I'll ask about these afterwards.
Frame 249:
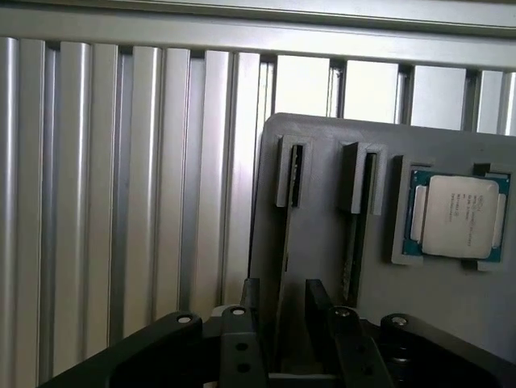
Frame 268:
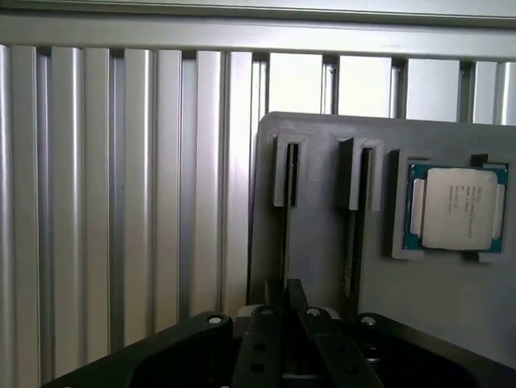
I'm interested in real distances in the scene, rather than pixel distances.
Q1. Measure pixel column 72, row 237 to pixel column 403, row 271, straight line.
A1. 18.9 cm

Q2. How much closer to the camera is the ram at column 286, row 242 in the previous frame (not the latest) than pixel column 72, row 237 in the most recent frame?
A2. 2.5 cm

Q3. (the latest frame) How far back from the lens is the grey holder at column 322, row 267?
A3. 17.7 cm

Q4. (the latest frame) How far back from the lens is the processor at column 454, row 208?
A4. 16.3 cm

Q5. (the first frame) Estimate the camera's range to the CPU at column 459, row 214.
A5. 16.4 cm

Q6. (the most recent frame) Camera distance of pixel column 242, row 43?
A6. 17.7 cm

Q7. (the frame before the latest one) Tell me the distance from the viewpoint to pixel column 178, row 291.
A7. 18.5 cm

